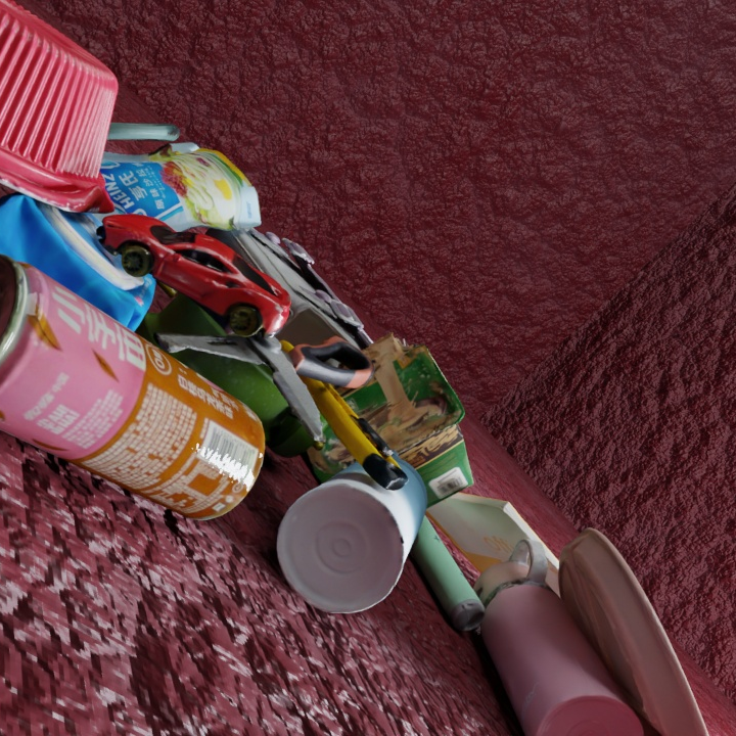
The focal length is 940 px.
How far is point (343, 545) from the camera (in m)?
0.526
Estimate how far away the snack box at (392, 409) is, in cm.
74.0
